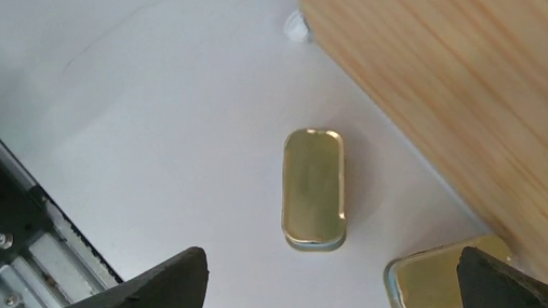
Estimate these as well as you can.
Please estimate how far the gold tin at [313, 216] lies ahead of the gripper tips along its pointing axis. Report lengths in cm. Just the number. 12.5
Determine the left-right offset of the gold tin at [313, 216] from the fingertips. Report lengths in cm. 1.6 to the left
